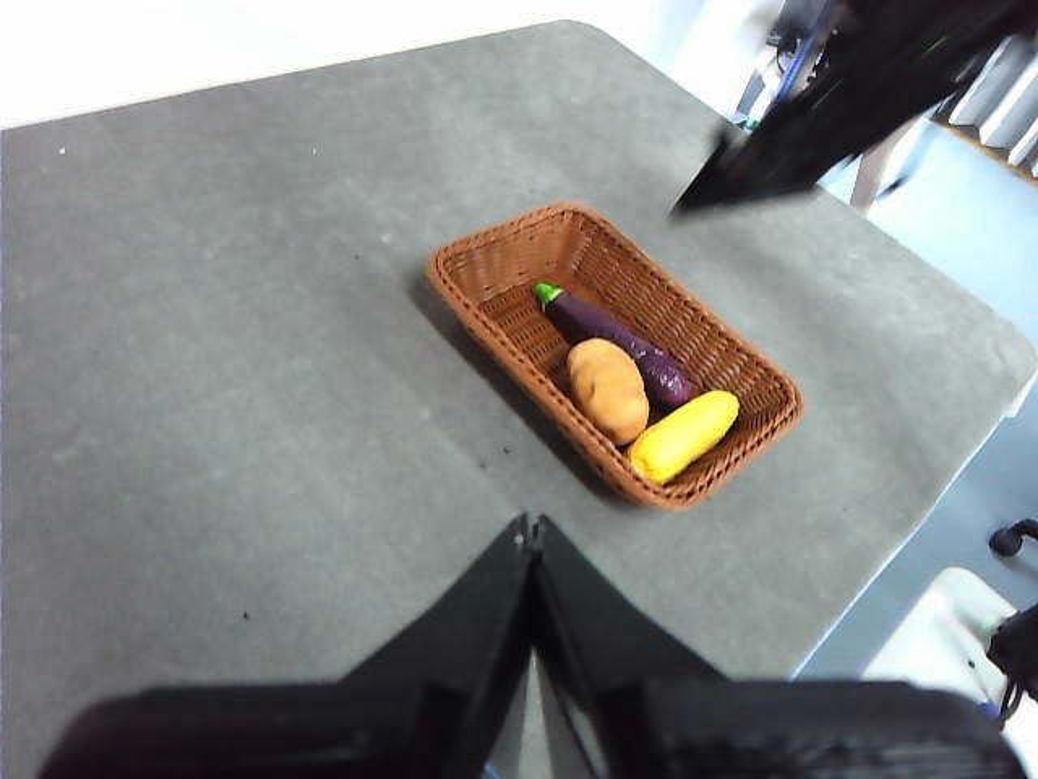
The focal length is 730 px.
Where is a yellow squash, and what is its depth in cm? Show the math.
Position in the image: (690, 430)
Opposite edges: (671, 414), (701, 453)
Size in pixels = √((701 − 671)² + (453 − 414)²) = 49 px
Physical size ≈ 3.8 cm
Depth = focal length × physical size ÷ size in pixels = 730 × 3.8 ÷ 49 = 56.6 cm
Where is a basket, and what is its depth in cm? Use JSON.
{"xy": [563, 244], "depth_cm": 70.9}
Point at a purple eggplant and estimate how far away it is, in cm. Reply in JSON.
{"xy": [581, 320], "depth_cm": 64.7}
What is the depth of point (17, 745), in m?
0.382
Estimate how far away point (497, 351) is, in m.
0.576
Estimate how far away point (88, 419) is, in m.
0.510
